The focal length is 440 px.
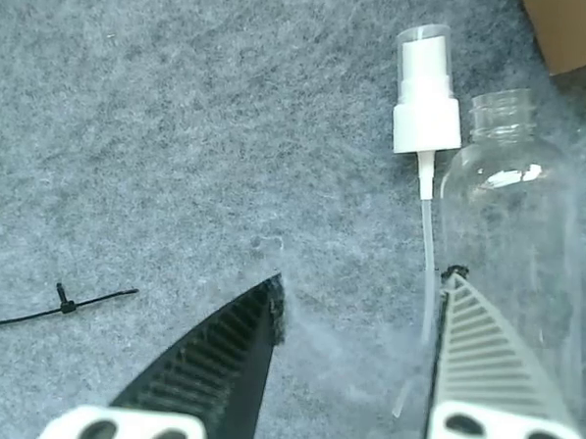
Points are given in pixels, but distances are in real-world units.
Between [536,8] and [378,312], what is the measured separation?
12.1cm

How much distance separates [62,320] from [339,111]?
154 mm

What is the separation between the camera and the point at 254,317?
115mm

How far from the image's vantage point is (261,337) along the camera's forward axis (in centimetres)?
11.4

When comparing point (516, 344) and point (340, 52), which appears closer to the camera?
point (516, 344)

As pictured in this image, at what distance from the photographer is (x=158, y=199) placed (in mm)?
186

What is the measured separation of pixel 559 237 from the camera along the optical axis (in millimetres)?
167

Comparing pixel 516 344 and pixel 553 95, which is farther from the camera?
pixel 553 95

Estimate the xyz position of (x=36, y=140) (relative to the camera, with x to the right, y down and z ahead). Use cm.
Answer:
(-10.8, -3.3, 18.9)

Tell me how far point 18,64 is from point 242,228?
115 millimetres

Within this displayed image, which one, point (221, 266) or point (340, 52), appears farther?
point (221, 266)

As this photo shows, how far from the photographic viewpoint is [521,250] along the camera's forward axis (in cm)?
16.9

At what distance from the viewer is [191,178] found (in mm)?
182

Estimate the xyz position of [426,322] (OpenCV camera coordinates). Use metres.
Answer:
(0.054, 0.042, 0.179)

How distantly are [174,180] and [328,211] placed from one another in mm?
65

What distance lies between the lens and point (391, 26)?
0.529ft

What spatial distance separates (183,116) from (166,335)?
0.313 feet

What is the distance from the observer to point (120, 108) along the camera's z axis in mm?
181

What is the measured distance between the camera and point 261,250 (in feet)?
0.600

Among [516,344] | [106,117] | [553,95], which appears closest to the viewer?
[516,344]

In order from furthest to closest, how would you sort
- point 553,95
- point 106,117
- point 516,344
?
point 106,117 → point 553,95 → point 516,344

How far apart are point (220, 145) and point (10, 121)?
3.62 inches

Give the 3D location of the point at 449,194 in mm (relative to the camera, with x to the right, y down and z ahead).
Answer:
(59, -10, 169)
